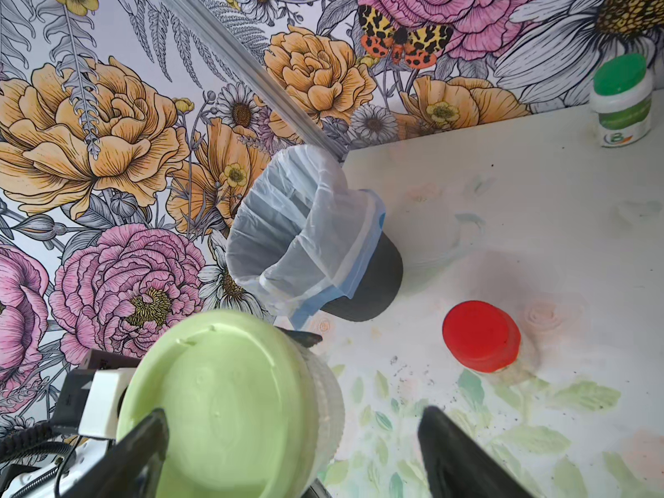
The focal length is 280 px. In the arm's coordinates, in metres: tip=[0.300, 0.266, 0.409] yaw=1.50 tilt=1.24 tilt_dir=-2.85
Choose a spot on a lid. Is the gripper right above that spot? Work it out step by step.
Lid: at (230, 397)
Where the gripper would land: (294, 419)
Offset right in the image ~ -0.028 m
Offset up in the image ~ 0.009 m
Image right, in the arm's axes = (cos(yaw), sin(yaw)) = (cos(1.50), sin(1.50)) = (0.071, 0.997)
Image up, in the arm's axes = (-sin(yaw), cos(yaw)) = (-0.997, 0.071)
Move = offset right * image right + offset up * image up = -0.028 * (0.071, 0.997) + 0.009 * (-0.997, 0.071) = (-0.011, -0.027) m
New position = tip + move = (0.300, 0.266) + (-0.011, -0.027) = (0.289, 0.239) m
Length of the move = sqrt((-0.011)**2 + (-0.027)**2) = 0.029 m
Lined up (within 0.02 m)? 0.029 >= 0.02, so no
